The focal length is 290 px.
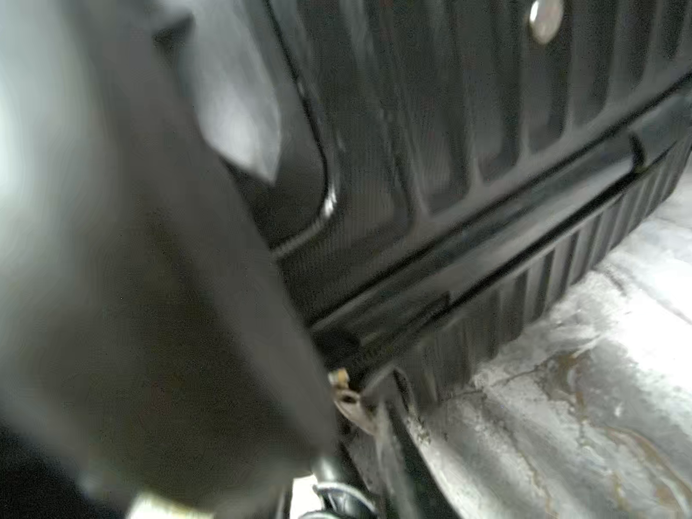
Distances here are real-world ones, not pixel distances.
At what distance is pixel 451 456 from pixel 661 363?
11.7cm

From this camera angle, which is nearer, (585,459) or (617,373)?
(585,459)

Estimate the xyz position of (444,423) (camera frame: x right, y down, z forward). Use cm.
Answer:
(5.5, 8.6, 16.6)

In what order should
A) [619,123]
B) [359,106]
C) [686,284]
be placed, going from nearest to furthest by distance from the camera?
1. [359,106]
2. [619,123]
3. [686,284]

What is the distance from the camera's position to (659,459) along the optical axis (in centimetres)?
12.9

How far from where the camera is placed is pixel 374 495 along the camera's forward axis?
6.1 centimetres

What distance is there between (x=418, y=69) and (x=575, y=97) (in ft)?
0.199

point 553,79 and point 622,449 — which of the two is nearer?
point 553,79

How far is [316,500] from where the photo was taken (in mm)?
61

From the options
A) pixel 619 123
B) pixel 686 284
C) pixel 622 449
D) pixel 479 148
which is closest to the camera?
pixel 479 148

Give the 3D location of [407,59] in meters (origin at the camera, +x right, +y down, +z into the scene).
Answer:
(0.013, -0.041, 0.063)

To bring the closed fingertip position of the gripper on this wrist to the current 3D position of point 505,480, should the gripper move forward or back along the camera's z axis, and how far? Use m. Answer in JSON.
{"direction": "forward", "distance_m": 0.044}

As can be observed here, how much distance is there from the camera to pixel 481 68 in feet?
0.239

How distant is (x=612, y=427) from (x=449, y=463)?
78 millimetres

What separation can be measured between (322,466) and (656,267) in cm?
24.4

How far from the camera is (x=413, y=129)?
0.071m

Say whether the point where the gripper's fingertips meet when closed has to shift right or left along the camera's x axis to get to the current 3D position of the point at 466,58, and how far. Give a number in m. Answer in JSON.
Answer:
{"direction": "right", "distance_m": 0.030}

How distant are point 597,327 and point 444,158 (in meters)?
0.168

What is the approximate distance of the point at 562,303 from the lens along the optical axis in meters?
0.193

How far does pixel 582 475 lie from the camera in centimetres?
13.3

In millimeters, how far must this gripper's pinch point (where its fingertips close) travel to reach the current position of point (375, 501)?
36

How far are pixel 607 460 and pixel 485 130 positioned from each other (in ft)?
0.497

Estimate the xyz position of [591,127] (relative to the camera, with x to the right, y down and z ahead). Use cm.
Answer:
(8.4, -4.2, 10.0)

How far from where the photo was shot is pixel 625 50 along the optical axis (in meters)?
0.090

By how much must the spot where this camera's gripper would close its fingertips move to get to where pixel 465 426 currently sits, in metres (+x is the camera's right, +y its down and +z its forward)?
(0.066, 0.036, 0.066)

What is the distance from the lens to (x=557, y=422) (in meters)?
0.149

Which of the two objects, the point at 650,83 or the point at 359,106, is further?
the point at 650,83
